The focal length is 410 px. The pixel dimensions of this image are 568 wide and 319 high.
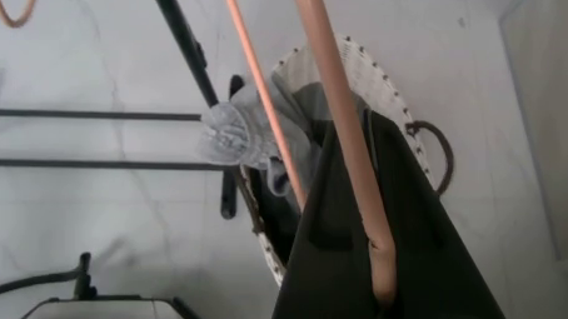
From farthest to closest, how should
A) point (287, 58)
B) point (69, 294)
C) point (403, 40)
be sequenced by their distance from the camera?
point (403, 40)
point (69, 294)
point (287, 58)

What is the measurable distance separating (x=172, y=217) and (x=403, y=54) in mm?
840

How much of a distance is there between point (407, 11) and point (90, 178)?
1.079m

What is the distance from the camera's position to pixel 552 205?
3.507 ft

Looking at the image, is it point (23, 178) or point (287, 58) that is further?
point (23, 178)

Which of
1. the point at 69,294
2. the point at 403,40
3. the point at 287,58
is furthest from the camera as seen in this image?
the point at 403,40

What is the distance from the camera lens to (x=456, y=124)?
117.5 cm

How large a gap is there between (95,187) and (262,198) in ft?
2.132

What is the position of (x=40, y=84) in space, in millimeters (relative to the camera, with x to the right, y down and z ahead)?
(-700, -220, 1228)

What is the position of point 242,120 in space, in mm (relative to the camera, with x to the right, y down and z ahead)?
(-64, -62, 647)

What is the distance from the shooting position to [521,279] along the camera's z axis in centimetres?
105.9

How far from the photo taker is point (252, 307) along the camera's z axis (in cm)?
106.9

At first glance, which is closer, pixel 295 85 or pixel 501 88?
pixel 295 85

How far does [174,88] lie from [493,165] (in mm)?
973

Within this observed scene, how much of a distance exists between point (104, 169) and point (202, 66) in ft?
1.985

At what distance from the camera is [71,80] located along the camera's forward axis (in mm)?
1228

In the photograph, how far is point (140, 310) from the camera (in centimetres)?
81.5

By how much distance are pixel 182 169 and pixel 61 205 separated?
32.3 centimetres

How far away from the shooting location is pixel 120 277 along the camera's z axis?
109.5cm

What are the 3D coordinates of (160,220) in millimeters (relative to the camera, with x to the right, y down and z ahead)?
(-323, 162, 1126)

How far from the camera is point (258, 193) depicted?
696 mm

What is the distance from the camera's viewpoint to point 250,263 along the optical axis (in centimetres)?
109.6
